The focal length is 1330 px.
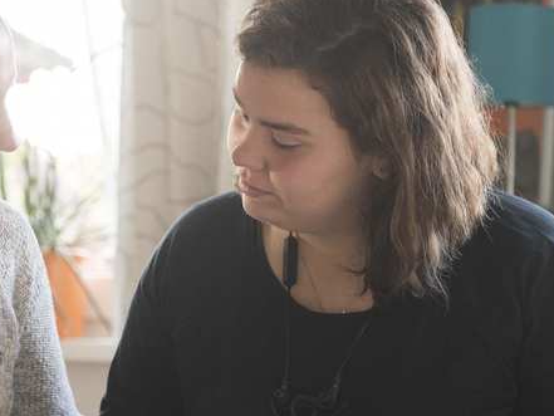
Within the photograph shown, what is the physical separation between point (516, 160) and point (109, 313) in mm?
1178

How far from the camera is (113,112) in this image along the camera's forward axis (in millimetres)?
3493

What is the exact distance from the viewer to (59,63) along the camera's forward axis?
3.56 metres

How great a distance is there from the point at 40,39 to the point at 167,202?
70 centimetres

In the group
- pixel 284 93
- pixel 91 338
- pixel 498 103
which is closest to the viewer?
pixel 284 93

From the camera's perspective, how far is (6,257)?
1745 millimetres

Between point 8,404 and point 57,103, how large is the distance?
2.04 m

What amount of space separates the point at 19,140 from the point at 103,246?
200 cm

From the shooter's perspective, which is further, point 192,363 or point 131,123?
point 131,123

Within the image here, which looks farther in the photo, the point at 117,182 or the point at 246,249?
the point at 117,182

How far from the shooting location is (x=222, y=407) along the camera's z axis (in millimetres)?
1534

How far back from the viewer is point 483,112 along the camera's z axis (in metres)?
1.66

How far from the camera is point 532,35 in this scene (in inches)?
118

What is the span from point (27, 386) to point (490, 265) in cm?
61

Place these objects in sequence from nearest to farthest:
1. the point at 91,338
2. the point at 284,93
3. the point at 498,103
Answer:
the point at 284,93 < the point at 498,103 < the point at 91,338

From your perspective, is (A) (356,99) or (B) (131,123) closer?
(A) (356,99)

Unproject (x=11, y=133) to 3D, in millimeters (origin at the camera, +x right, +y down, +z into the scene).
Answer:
(-329, -93, 1644)

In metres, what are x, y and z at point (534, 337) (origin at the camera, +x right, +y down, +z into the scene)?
(0.28, 0.14, 1.48)

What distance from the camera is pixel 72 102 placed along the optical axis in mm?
3627

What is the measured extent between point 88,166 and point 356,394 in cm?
224

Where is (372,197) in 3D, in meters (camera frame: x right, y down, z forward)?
(0.11, -0.01, 1.55)

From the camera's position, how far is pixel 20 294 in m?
1.74

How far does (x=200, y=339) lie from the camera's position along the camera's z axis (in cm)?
158
